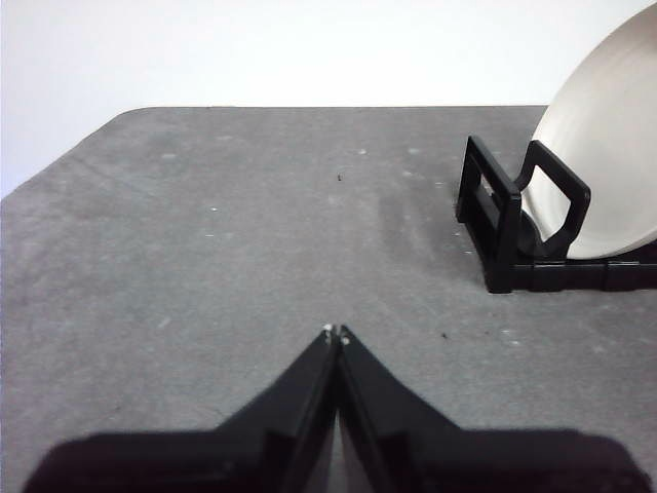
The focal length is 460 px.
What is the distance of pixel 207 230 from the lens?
417 mm

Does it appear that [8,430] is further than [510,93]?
No

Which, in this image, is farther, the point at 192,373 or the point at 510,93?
the point at 510,93

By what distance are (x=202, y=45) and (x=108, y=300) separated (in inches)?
19.82

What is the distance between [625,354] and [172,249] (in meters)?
0.338

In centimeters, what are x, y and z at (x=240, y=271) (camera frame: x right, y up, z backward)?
(-7.5, -1.9, -36.4)

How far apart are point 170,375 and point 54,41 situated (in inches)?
25.77

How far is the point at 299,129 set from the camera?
65.2cm

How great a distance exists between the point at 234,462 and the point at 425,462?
2.1cm

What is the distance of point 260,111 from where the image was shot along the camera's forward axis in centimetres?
72.5

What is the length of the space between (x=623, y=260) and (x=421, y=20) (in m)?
0.490

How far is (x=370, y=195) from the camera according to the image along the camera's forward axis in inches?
18.80

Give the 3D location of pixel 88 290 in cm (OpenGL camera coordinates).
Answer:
(-18.2, -3.2, -34.5)

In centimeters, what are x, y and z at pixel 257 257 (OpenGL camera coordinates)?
(-6.5, -0.8, -38.1)

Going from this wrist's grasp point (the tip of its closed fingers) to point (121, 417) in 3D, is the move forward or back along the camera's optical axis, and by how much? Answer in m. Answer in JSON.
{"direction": "forward", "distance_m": 0.119}

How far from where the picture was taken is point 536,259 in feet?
1.107

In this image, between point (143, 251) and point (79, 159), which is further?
point (79, 159)

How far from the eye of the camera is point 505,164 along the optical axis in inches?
21.38

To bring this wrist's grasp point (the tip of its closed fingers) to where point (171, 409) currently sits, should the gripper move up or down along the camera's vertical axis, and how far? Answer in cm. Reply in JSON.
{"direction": "down", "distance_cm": 6.2}

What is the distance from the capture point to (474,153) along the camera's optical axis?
1.272ft

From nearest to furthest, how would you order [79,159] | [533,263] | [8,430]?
[8,430] → [533,263] → [79,159]

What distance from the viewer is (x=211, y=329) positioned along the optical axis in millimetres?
309

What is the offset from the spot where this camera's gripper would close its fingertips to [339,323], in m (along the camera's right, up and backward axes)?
(0.002, -0.024, -0.182)

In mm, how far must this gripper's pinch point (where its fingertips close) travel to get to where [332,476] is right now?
125

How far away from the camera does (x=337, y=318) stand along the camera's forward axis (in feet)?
1.040

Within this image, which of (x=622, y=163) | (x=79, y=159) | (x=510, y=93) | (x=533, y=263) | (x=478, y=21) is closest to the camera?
(x=533, y=263)

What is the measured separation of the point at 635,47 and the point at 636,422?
0.291 m
